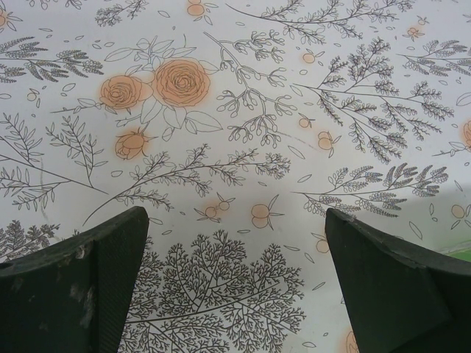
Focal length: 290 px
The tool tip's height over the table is 2.9 centimeters.
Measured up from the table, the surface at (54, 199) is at 0.0 centimeters.
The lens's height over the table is 17.7 centimeters.
